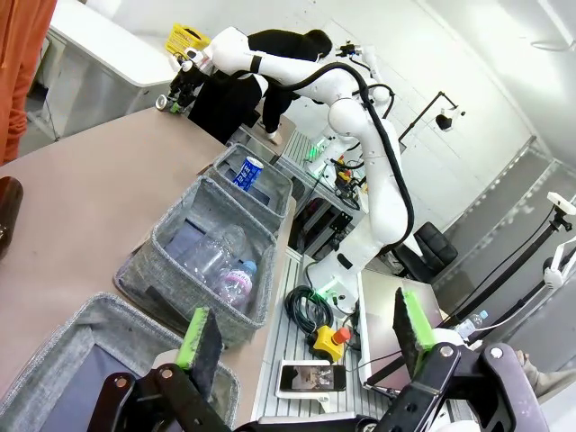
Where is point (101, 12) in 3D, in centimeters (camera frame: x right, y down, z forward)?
(-110.9, -123.8, 142.2)

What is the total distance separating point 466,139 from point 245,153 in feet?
9.445

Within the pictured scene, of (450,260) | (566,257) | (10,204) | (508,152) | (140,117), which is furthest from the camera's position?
(508,152)

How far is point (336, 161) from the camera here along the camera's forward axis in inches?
80.72

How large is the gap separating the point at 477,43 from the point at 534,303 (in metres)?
2.375

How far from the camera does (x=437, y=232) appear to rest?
2.732 meters

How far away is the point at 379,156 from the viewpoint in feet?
2.728

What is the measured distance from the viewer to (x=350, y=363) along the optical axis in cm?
88.7

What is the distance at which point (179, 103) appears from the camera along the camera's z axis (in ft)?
3.340

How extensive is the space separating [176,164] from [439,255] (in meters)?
2.459

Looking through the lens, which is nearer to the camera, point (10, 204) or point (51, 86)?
point (10, 204)

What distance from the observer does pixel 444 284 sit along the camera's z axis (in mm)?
3085

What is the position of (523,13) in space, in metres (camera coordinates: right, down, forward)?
(1.573, -1.384, 1.436)

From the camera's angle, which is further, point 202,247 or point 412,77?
point 412,77

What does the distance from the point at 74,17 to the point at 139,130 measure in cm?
98.2

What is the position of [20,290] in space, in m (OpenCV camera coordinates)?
(-0.364, 0.094, 0.329)

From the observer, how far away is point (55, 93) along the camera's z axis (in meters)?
1.637

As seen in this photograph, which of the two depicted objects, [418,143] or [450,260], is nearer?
[450,260]

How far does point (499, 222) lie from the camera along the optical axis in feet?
9.220

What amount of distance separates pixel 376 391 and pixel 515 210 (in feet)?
9.158

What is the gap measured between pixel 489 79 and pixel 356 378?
10.508ft

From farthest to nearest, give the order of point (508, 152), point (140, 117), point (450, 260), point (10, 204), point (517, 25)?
point (508, 152), point (450, 260), point (517, 25), point (140, 117), point (10, 204)

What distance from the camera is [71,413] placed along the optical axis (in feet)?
0.886
